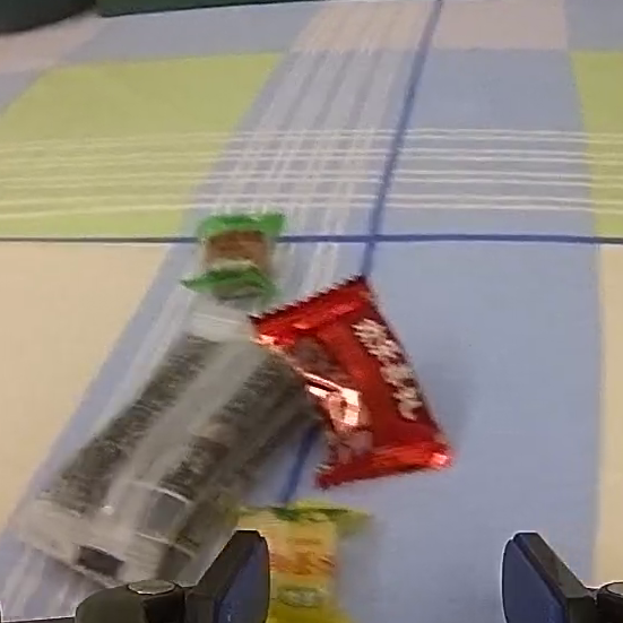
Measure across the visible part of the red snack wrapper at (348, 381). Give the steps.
Actual size ≈ 4.9 cm
Opposite edges: (312, 296), (387, 473)
Apparent size = √((387 − 312)² + (473 − 296)²) = 192 px
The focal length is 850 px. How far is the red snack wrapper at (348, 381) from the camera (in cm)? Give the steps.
Depth = focal length × actual size / apparent size = 850 × 4.9 / 192 = 21.7 cm
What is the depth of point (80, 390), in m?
0.241
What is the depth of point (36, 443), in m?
0.226
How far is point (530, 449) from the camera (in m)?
0.210
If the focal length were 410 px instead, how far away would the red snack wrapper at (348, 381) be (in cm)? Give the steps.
Depth = focal length × actual size / apparent size = 410 × 4.9 / 192 = 10.5 cm
